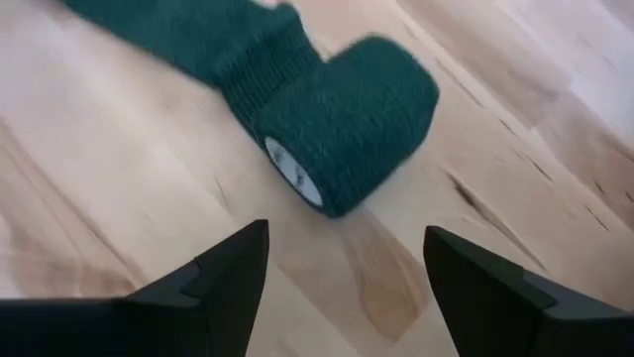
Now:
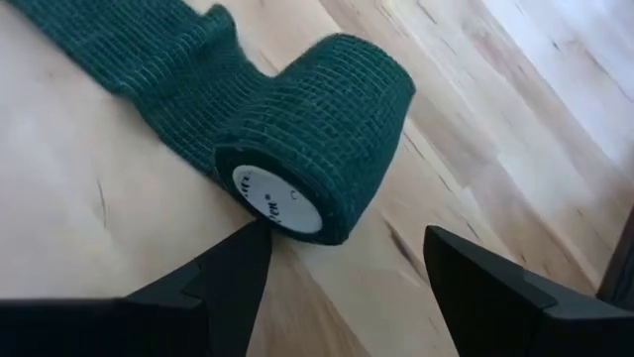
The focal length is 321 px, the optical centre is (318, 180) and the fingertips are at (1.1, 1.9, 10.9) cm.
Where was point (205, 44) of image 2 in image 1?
[272, 33]
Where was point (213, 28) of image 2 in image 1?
[280, 20]
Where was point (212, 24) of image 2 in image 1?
[279, 17]
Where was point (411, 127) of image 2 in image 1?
[464, 75]
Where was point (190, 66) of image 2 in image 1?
[261, 52]
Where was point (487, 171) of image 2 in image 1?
[558, 106]
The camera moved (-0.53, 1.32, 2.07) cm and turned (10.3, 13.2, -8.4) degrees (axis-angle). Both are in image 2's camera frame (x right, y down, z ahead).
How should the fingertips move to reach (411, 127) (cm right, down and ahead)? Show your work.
In image 1: (464, 75)
Lens distortion: small
Without the rotation = (464, 75) rotated by (-10.3, -13.2, 8.4) degrees = (387, 156)
Parallax in y = 156 − 127 = 29 px
Pixels from centre = 156 − 180 = -24 px
Depth = (focal length × move down − pixels from centre × move ahead) ÷ parallax = (321 × 1.32 − (-24) × 2.07) ÷ 29 = (423.72 − (-49.68)) ÷ 29 = 473.4 ÷ 29 = 16.3 cm
Right of the camera = (x − centre x) × depth ÷ focal length = (411 − 318) × 16.3 ÷ 321 = 4.7 cm
Down from the camera = (y − centre y) × depth ÷ focal length = (127 − 180) × 16.3 ÷ 321 = -2.7 cm
Offset = (right, down, depth) − fingertips = (4.7, -2.7, 16.3) − (1.1, 1.9, 10.9) = (3.6, -4.6, 5.4) cm
Between the fingers? no
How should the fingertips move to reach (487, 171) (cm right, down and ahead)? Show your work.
In image 1: (558, 106)
Lens distortion: small
Without the rotation = (558, 106) rotated by (-10.3, -13.2, 8.4) degrees = (459, 196)
Parallax in x = 459 − 487 = -28 px
Pixels from centre = 459 − 318 = 141 px
Depth = (focal length × move right − pixels from centre × move ahead) ÷ parallax = (321 × (-0.53) − 141 × 2.07) ÷ (-28) = (-170.13 − 291.87) ÷ (-28) = -462 ÷ (-28) = 16.5 cm
Right of the camera = (x − centre x) × depth ÷ focal length = (487 − 318) × 16.5 ÷ 321 = 8.7 cm
Down from the camera = (y − centre y) × depth ÷ focal length = (171 − 180) × 16.5 ÷ 321 = -0.5 cm
Offset = (right, down, depth) − fingertips = (8.7, -0.5, 16.5) − (1.1, 1.9, 10.9) = (7.6, -2.4, 5.6) cm
Between the fingers? no
